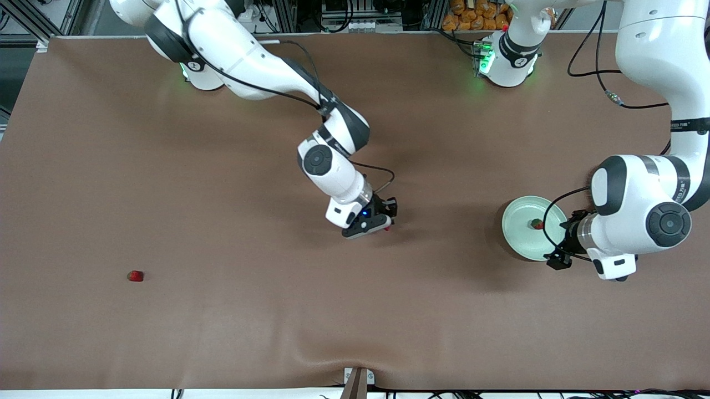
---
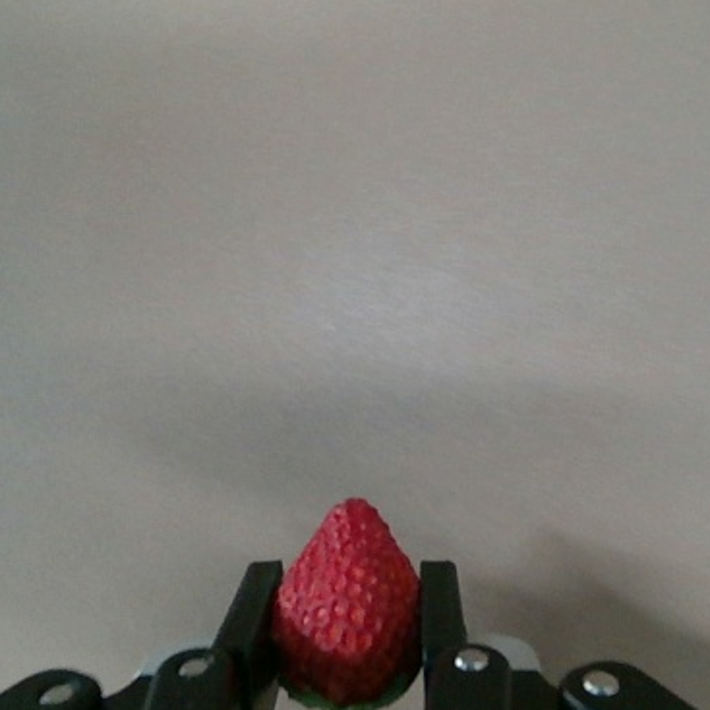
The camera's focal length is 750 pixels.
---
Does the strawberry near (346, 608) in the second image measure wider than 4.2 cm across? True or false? false
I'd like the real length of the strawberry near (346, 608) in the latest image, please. 3.9 cm
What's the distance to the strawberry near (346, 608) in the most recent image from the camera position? 13.5 cm
